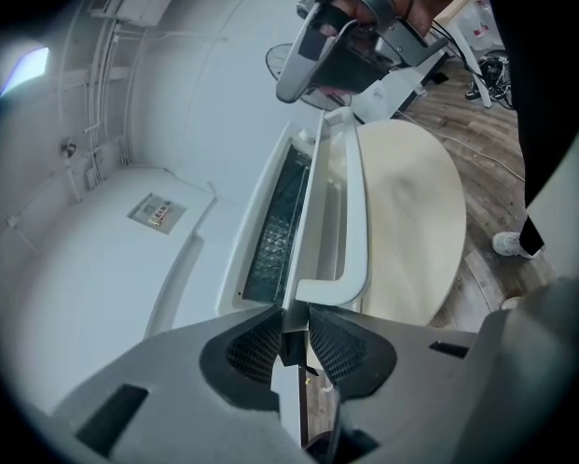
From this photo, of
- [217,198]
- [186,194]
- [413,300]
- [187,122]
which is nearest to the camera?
[413,300]

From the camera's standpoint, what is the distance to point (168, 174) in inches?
62.82

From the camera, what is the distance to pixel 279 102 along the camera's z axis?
1151mm

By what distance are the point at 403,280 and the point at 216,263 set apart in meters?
1.588

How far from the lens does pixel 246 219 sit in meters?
0.185

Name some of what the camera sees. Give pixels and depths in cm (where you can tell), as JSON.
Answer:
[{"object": "round tabletop", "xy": [408, 229], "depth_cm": 24.0}, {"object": "toaster oven", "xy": [275, 233]}]

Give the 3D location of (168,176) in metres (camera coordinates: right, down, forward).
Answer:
(-1.710, -0.782, 1.572)

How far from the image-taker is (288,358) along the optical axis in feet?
1.284

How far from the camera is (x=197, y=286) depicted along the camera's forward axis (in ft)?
3.849

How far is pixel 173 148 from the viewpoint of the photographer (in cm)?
139.4

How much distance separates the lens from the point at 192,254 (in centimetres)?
132.6

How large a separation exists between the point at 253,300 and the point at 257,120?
1724 mm

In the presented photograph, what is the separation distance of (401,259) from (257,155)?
1.738m

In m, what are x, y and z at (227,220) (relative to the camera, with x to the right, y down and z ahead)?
(-0.805, -0.148, 1.766)

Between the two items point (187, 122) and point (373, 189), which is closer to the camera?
point (373, 189)

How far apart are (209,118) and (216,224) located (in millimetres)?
1258

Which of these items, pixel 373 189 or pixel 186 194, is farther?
pixel 186 194

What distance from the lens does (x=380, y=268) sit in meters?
0.274
